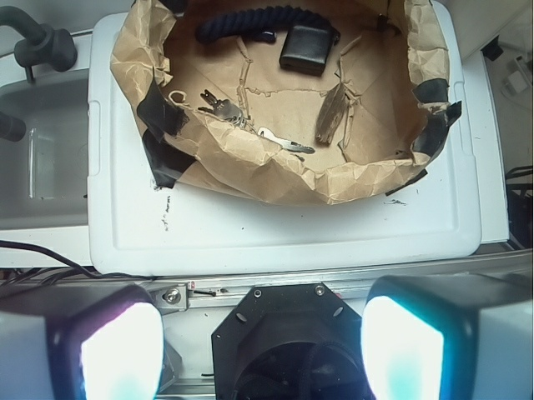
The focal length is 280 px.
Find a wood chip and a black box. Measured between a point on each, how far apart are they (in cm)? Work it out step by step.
Wood chip: pixel (331, 117), depth: about 28.3 cm
Black box: pixel (308, 48), depth: about 27.0 cm
Difference across the image: about 7.1 cm
Depth difference = 28.3 - 27.0 = 1.3 cm
Straight-line distance = sqrt(difference across the image^2 + depth difference^2) = sqrt(7.1^2 + 1.3^2) = 7.2 cm
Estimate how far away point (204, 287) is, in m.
0.278
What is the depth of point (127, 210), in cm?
28.5
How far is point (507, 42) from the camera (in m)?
0.290
